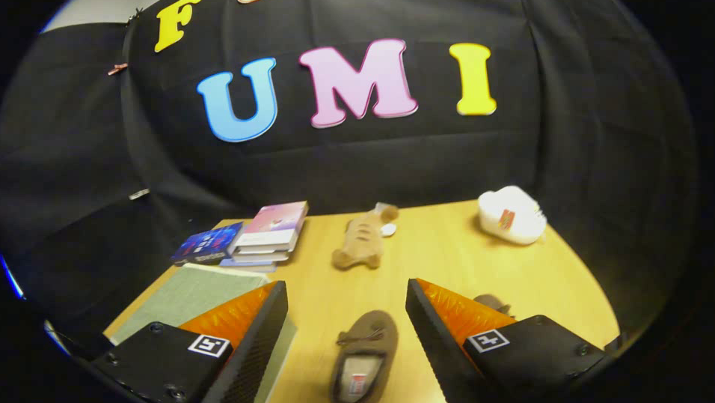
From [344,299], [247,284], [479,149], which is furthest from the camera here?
[479,149]

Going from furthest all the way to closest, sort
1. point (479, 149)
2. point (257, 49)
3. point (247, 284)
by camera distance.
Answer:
point (479, 149), point (257, 49), point (247, 284)

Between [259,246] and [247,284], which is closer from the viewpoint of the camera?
[247,284]

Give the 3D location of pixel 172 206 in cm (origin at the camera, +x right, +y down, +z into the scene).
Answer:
(-86.4, 4.4, 91.4)

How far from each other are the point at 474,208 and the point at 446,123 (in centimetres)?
34.9

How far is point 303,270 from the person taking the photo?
0.592 metres

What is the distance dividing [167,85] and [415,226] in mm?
1148

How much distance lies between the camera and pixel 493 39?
0.610 metres

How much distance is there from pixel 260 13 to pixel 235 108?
435 millimetres

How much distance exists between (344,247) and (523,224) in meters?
0.440

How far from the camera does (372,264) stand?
564 millimetres

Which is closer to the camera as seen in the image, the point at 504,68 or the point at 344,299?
the point at 344,299

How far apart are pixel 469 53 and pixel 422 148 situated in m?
0.452

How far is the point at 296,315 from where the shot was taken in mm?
443

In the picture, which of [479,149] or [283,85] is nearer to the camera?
[283,85]

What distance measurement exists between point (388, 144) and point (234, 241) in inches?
23.95

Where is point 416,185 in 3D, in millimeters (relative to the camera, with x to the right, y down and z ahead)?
(216, -66, 884)

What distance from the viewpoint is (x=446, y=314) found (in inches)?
4.02

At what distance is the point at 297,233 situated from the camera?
2.044 ft

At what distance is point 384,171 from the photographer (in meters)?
0.861

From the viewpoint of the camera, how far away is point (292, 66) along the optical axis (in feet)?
2.227

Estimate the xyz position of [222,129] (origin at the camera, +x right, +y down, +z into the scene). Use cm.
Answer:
(-50.2, -29.8, 77.8)

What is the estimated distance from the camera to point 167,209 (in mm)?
904
